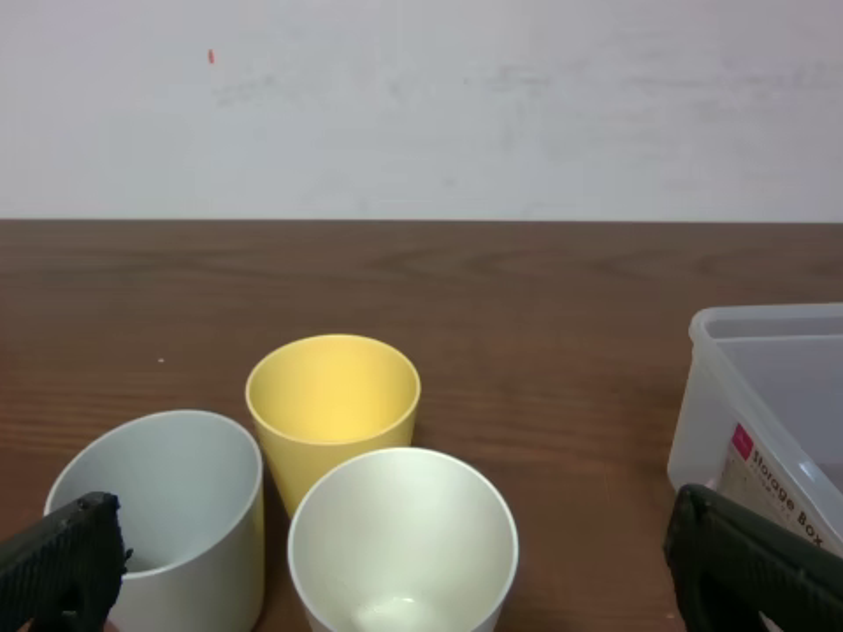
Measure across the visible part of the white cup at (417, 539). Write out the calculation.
True size ≈ 7.8 cm
Edges: (288, 539), (517, 539)
Size in the image = 517 − 288 = 229 px
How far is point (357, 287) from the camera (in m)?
0.494
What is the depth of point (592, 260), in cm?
52.9
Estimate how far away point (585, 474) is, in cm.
31.7
